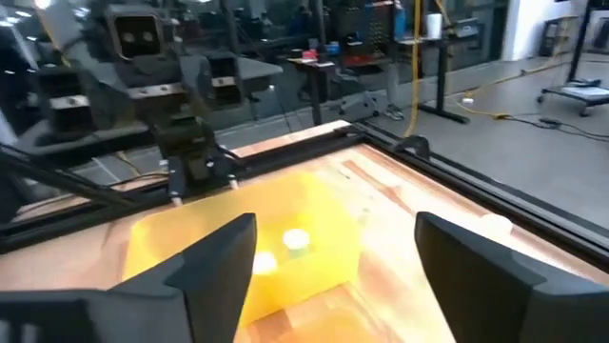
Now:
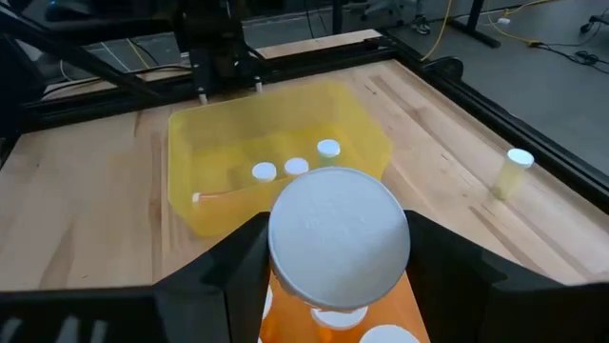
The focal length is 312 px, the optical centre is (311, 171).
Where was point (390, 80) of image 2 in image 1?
[362, 163]
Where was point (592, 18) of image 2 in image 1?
[544, 90]
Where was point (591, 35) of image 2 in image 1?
[547, 104]
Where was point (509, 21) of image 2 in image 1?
[472, 100]
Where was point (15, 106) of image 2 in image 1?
out of view
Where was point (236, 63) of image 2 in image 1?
[210, 164]
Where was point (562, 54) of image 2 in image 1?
[528, 122]
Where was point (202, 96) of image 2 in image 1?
[175, 200]
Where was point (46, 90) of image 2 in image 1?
[18, 212]
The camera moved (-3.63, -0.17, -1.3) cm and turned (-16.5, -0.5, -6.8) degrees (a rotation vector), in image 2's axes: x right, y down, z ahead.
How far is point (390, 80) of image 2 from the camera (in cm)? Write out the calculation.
Match in image 1: (362, 163)
Lens distortion: small
Corrected for the turn = (362, 163) rotated by (16.5, 0.5, 6.8) degrees = (373, 77)
Parallax in x = 373 − 390 = -17 px
Pixels from centre = 373 − 311 = 62 px
Depth = (focal length × move right − pixels from centre × move ahead) ÷ parallax = (312 × (-3.63) − 62 × (-1.3)) ÷ (-17) = (-1132.56 − (-80.6)) ÷ (-17) = -1051.96 ÷ (-17) = 61.9 cm
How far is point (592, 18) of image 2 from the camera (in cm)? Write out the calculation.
Match in image 1: (544, 90)
Lens distortion: small
Corrected for the turn = (544, 90) rotated by (16.5, 0.5, 6.8) degrees = (590, 16)
Parallax in x = 590 − 592 = -2 px, too small to triangulate
Estimated depth ≈ 315.6 cm
